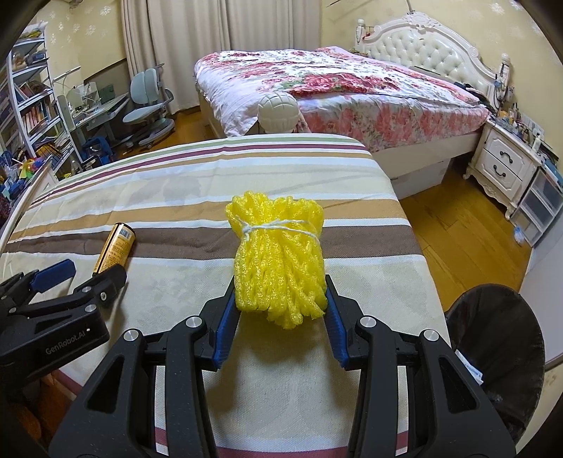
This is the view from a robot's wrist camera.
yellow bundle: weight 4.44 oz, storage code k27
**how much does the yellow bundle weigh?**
the yellow bundle weighs 4.44 oz.

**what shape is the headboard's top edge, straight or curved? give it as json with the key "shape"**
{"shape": "curved"}

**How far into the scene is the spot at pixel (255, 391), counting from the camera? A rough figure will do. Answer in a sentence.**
The spot at pixel (255, 391) has a depth from the camera of 9 centimeters.

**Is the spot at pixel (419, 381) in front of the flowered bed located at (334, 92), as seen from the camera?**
yes

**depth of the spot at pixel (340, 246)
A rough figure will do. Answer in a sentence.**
The scene depth at the spot at pixel (340, 246) is 15 centimeters.

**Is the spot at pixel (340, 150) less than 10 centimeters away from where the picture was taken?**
no

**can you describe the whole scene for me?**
a black gripper with blue-tipped fingers is reaching toward a yellow, bubbly-looking bundle tied with a pale string on a striped surface. another black gripper is at the left, near a small yellow and black cylinder. behind them is a bedroom with a flowery bed, a desk and chair, shelves and a white nightstand.

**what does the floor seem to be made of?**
wood or wood-look boards

